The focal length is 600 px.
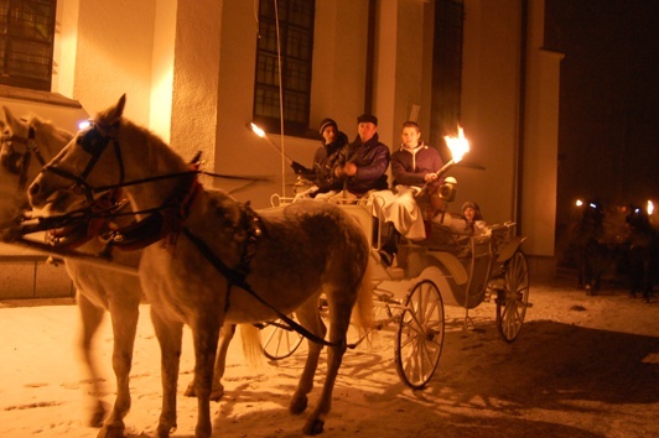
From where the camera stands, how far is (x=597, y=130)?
106 feet

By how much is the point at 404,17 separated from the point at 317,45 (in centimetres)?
212

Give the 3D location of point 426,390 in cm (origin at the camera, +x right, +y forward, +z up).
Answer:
(89, 565, -158)

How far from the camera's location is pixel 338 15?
12.5 meters

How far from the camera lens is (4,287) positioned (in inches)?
316

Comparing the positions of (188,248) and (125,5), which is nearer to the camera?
(188,248)

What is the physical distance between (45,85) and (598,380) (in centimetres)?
838

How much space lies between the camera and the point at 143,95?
9.49m

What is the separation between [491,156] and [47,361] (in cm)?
1338

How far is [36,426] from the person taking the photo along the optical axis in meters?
4.05

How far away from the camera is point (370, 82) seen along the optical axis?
42.9 ft

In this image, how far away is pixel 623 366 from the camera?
6910mm

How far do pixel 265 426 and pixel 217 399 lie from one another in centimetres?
72

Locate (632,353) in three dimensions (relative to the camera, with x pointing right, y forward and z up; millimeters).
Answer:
(3734, 7659, -1656)

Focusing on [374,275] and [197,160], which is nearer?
[197,160]

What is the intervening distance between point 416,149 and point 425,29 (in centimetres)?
903

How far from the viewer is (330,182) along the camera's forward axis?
6.51 m

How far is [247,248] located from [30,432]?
190 cm

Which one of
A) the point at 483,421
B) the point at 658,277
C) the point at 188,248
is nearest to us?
the point at 188,248

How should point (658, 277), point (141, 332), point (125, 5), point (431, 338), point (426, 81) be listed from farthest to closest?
point (658, 277) > point (426, 81) > point (125, 5) > point (141, 332) > point (431, 338)

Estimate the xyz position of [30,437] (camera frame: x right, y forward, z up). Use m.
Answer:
(-1.93, 3.83, -1.41)

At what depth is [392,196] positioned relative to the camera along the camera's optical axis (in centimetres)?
598
